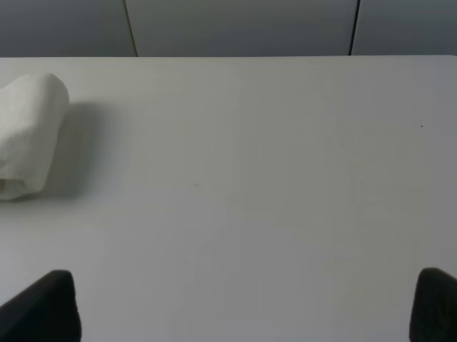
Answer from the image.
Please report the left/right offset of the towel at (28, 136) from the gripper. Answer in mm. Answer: left: 207 mm
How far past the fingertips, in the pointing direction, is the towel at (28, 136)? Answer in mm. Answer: 353 mm
